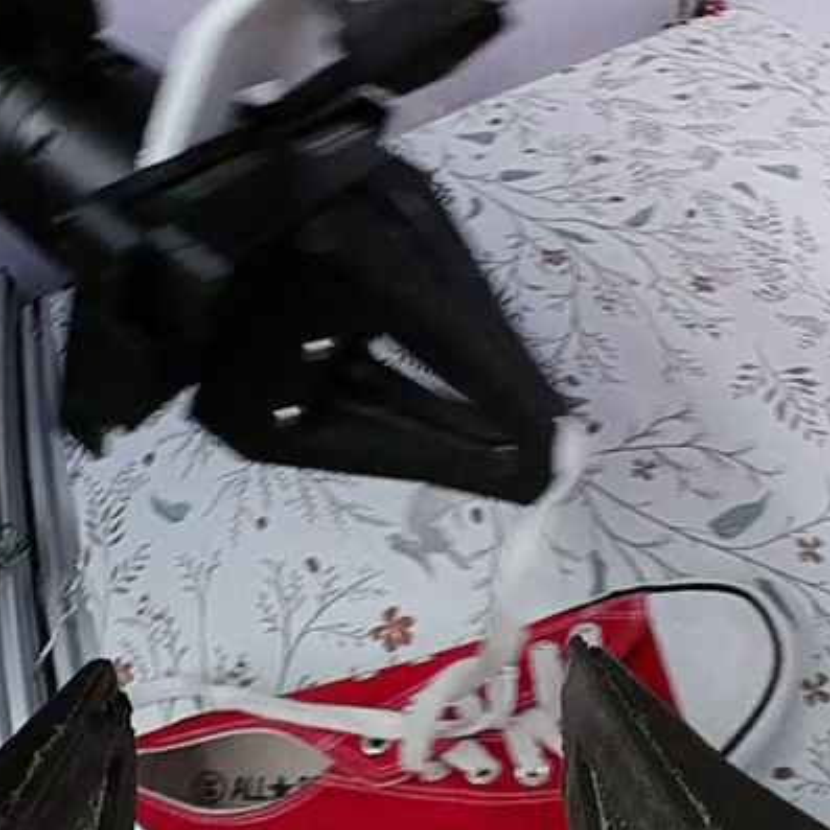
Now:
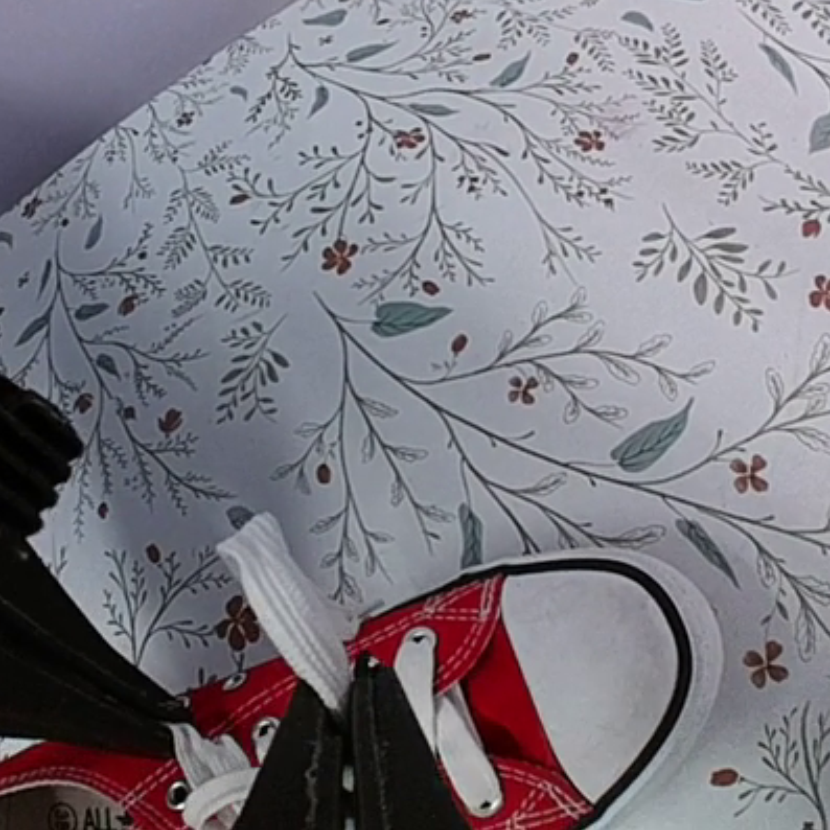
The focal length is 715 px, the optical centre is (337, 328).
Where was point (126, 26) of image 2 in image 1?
hidden
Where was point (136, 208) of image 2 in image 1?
hidden
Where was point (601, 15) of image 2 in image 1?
[714, 180]
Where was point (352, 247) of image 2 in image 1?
hidden
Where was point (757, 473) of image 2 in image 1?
[815, 550]
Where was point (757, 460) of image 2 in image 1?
[816, 541]
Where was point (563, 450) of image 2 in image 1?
[673, 517]
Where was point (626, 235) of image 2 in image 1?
[727, 362]
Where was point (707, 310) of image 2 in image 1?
[785, 427]
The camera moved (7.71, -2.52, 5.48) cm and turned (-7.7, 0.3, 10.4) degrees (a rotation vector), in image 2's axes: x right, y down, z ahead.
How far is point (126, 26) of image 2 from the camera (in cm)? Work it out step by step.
In image 1: hidden, so can't triangulate
Depth ≈ 49.9 cm
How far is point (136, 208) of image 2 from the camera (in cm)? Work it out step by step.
In image 1: hidden, so can't triangulate
Depth ≈ 40.2 cm
